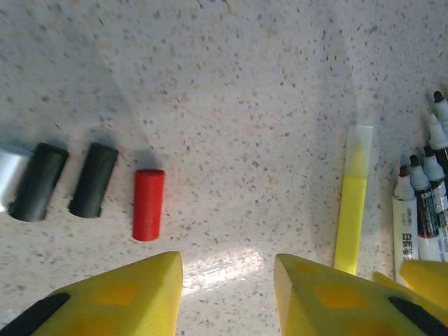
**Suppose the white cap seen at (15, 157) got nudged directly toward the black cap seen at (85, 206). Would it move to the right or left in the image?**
right

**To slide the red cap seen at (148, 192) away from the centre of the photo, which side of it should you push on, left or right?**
right

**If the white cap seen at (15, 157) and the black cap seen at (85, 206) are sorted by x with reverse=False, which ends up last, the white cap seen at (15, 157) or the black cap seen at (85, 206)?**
the black cap

